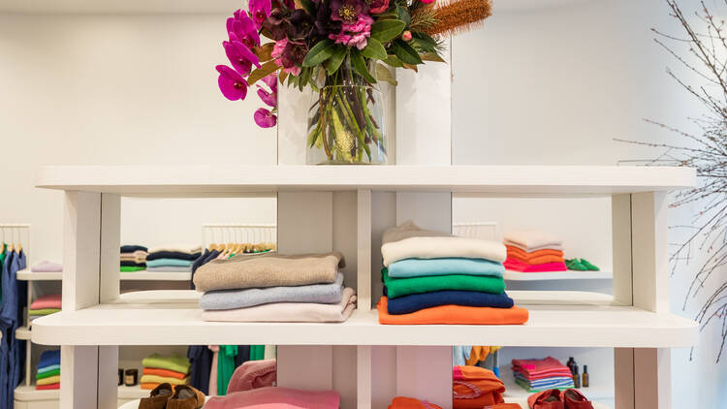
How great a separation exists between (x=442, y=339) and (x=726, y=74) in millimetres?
2046

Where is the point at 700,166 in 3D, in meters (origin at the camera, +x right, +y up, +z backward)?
(1.49, 0.17, -1.95)

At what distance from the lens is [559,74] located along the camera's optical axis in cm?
151

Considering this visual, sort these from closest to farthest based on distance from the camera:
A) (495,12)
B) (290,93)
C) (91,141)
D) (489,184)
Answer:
(489,184) → (290,93) → (495,12) → (91,141)

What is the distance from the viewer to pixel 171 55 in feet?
4.75

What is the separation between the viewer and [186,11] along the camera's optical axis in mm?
1380

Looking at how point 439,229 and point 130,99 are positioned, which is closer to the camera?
point 439,229

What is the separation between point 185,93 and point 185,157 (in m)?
0.21

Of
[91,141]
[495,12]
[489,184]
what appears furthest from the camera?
[91,141]

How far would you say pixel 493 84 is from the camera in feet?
4.80

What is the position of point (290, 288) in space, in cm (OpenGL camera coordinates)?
(-13, -15, -78)

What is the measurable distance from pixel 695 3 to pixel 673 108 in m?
0.54

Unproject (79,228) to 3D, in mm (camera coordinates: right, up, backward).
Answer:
(-559, -47, -869)

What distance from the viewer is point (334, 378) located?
987 millimetres

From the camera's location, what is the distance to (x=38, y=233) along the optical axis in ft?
5.70

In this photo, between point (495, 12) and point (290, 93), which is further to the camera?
point (495, 12)

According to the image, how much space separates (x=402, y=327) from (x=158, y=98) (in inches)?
48.7

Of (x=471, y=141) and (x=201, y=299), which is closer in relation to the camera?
(x=201, y=299)

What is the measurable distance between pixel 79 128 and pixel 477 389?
1762 millimetres

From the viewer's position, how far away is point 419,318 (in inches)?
29.7

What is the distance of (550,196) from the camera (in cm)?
108

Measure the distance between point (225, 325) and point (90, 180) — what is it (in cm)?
34

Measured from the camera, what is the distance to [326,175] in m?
0.76
